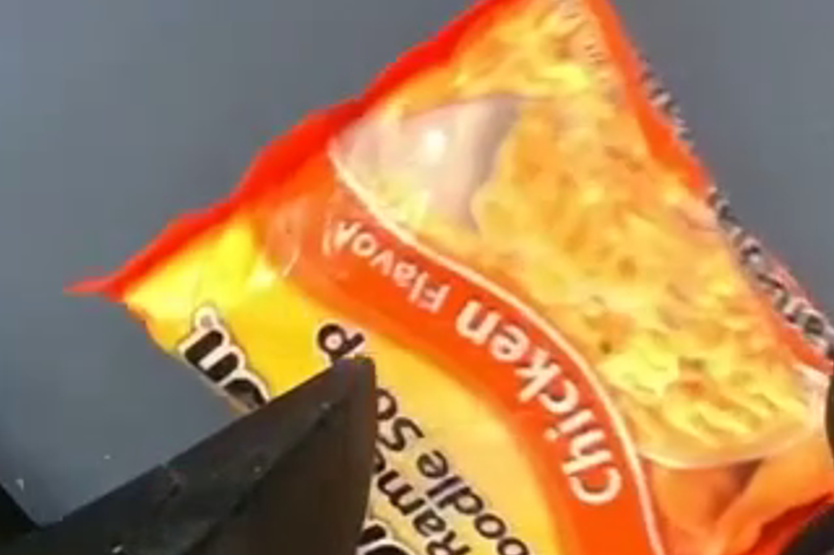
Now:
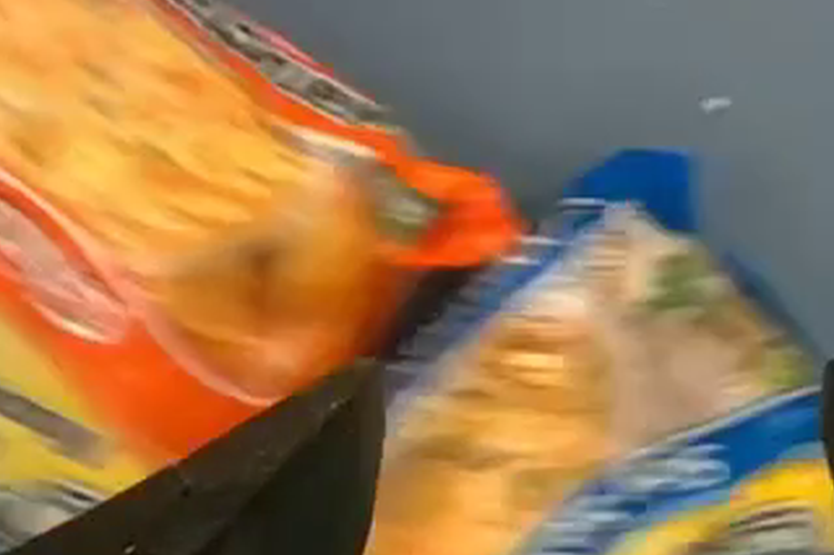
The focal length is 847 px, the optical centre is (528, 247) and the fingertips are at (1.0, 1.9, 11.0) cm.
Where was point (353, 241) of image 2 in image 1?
[818, 470]
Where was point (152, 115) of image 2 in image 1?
[708, 338]
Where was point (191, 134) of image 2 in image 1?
[735, 361]
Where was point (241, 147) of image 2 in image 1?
[769, 380]
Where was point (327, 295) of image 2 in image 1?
[775, 506]
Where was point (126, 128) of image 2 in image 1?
[681, 340]
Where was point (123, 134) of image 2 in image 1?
[678, 345]
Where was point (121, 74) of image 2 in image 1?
[693, 297]
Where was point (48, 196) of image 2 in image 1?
[601, 380]
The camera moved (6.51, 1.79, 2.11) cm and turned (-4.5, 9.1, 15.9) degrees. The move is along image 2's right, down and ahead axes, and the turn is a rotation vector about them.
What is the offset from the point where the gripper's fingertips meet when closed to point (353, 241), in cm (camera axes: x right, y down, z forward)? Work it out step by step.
In image 1: (818, 470)
Lens distortion: small
Corrected for the turn = (818, 470) rotated by (4.5, -9.1, -15.9) degrees = (710, 328)
Disparity in x = 710 - 353 = 357 px
Pixels from centre = 710 - 528 = 182 px
Depth = (focal length * move right - pixels from centre * move ahead) / disparity = (847 * 6.51 - 182 * 2.11) / 357 = (5513.97 - 384.02) / 357 = 5129.95 / 357 = 14.4 cm
Right of the camera = (x - centre x) * depth / focal length = (353 - 528) * 14.4 / 847 = -3.0 cm
Down from the camera = (y - centre y) * depth / focal length = (241 - 247) * 14.4 / 847 = -0.1 cm
Offset = (right, down, depth) - fingertips = (-3.0, -0.1, 14.4) - (1.0, 1.9, 11.0) = (-4.0, -2.0, 3.4) cm
Would the fingertips close on that exact spot? no
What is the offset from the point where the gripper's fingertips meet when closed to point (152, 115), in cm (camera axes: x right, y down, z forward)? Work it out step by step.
In image 1: (708, 338)
Lens distortion: small
Corrected for the turn = (708, 338) rotated by (4.5, -9.1, -15.9) degrees = (581, 237)
Disparity in x = 581 - 152 = 429 px
Pixels from centre = 581 - 528 = 53 px
Depth = (focal length * move right - pixels from centre * move ahead) / disparity = (847 * 6.51 - 53 * 2.11) / 429 = (5513.97 - 111.83) / 429 = 5402.14 / 429 = 12.6 cm
Right of the camera = (x - centre x) * depth / focal length = (152 - 528) * 12.6 / 847 = -5.6 cm
Down from the camera = (y - centre y) * depth / focal length = (115 - 247) * 12.6 / 847 = -2.0 cm
Offset = (right, down, depth) - fingertips = (-5.6, -2.0, 12.6) - (1.0, 1.9, 11.0) = (-6.6, -3.9, 1.6) cm
Would the fingertips close on that exact spot? no
